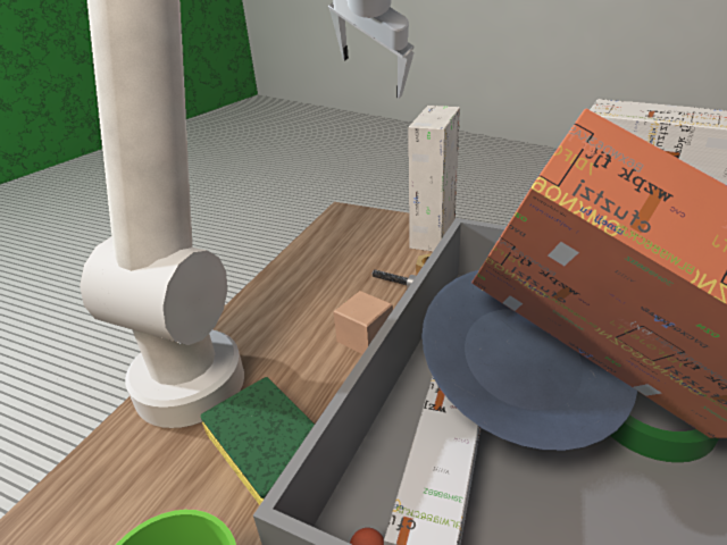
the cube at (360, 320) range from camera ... 516 millimetres
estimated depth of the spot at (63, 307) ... 2032 millimetres
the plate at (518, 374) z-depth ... 419 millimetres
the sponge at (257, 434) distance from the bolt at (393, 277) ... 264 millimetres
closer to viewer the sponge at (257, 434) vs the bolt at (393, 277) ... the sponge
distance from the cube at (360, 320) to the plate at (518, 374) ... 162 millimetres
